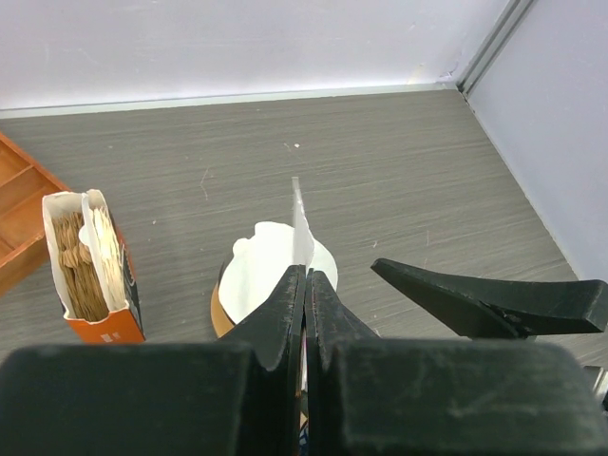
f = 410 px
The extra depth of pixel (602, 148) over pixel (98, 235) is 26.3 cm.
From where the picture was taken, pixel (211, 67) is about 66.8 cm away.
Measured in 3D, the distance from pixel (237, 279) to pixel (211, 67) is 44.9 cm.
